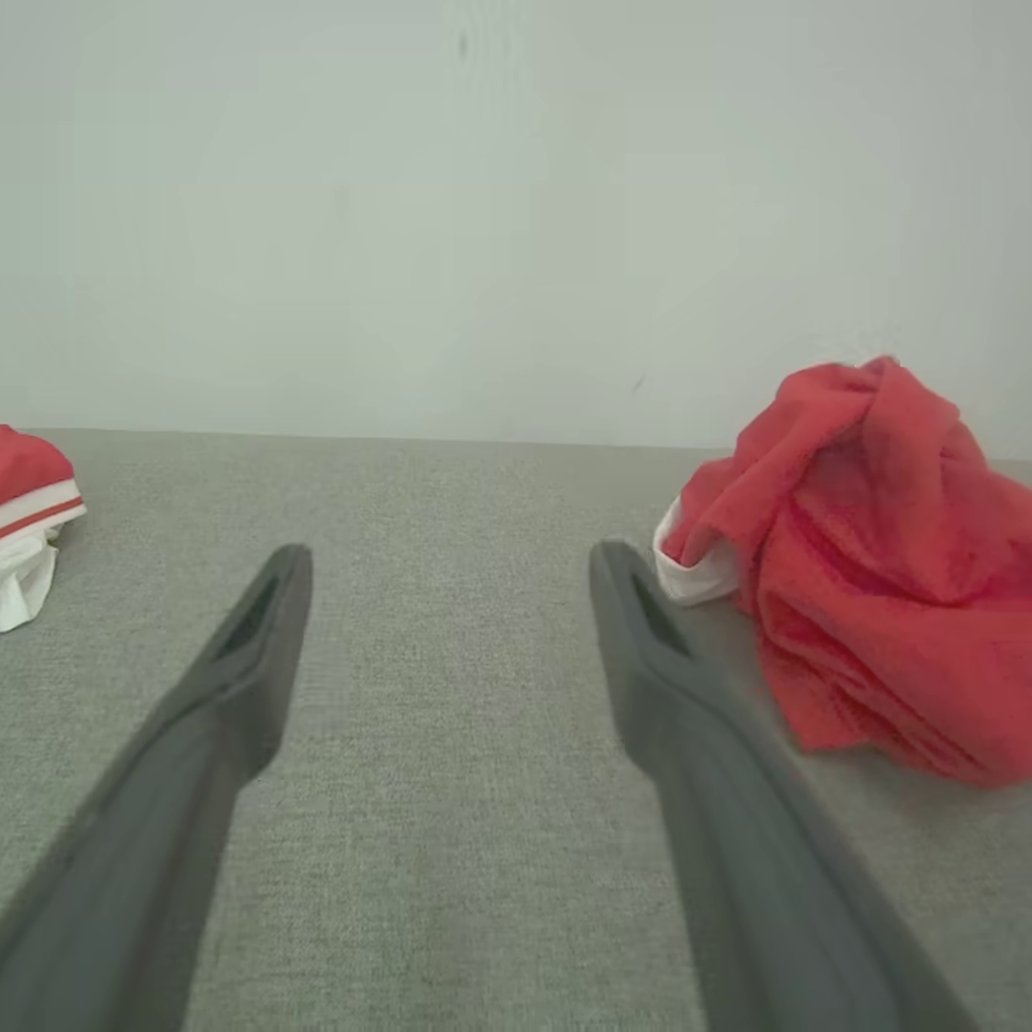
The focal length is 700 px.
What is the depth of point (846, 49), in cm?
52.6
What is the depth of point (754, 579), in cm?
26.4
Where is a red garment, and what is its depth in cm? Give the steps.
Pixel: (940, 596)
Edge pixels: (797, 735), (1010, 480)
Size in pixels = √((1010 − 797)² + (735 − 480)²) = 332 px
Actual size ≈ 10.8 cm
Depth = focal length × actual size ÷ size in pixels = 700 × 10.8 ÷ 332 = 22.8 cm
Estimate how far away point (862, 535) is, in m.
0.23
